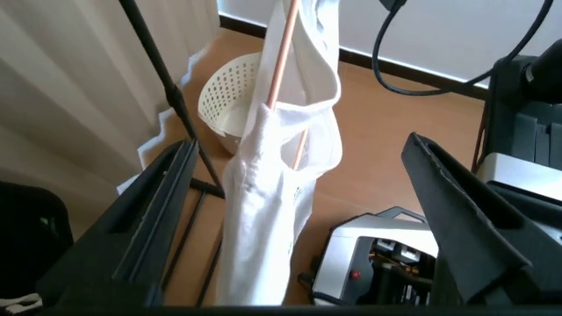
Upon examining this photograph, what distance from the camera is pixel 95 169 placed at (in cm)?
100.5

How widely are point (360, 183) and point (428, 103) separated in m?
0.544

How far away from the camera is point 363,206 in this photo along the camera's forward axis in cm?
121.1

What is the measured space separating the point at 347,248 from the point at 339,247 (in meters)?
0.028

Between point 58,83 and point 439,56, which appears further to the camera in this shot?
point 439,56

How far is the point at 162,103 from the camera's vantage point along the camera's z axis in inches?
48.72

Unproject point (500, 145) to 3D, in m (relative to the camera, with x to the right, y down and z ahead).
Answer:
(0.347, -0.016, 0.443)

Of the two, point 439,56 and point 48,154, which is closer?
point 48,154

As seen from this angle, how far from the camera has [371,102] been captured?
4.588 feet

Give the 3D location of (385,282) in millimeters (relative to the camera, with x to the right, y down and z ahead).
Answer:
(368, 438, 977)

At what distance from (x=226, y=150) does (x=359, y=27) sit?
2.687 ft

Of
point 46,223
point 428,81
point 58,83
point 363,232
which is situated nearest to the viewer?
point 46,223

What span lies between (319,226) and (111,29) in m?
1.000

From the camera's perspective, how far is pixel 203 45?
1.439 metres

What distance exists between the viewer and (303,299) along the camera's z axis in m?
1.124

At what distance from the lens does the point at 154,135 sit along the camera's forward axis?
1.296 meters

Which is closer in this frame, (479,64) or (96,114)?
(96,114)

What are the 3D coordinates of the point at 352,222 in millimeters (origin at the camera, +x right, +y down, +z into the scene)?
(268, 242, 1030)

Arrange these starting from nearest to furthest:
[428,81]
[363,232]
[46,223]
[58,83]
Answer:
1. [46,223]
2. [58,83]
3. [363,232]
4. [428,81]

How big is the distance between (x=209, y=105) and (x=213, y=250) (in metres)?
0.601

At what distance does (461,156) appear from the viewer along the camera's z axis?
4.190ft

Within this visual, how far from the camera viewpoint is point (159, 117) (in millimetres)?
1269

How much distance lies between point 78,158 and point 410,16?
1326mm
